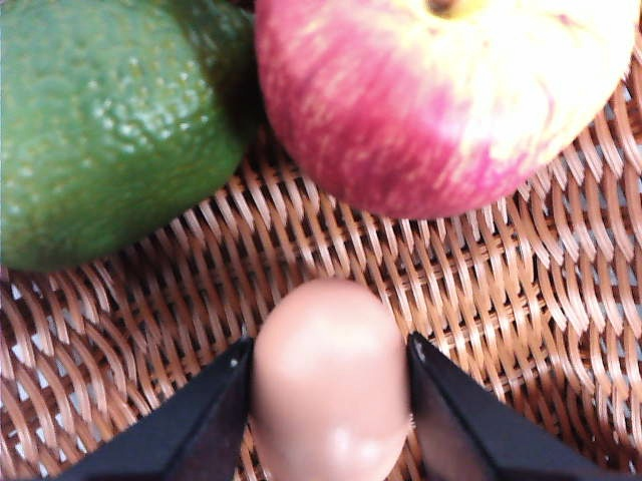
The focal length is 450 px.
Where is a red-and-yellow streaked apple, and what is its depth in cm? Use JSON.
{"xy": [441, 100], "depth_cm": 6.9}
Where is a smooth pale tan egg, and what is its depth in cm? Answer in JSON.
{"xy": [330, 385], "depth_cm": 10.7}
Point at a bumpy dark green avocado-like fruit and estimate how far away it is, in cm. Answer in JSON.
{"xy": [101, 120], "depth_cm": 8.6}
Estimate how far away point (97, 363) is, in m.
0.133
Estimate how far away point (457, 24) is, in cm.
6.9
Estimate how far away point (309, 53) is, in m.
0.071
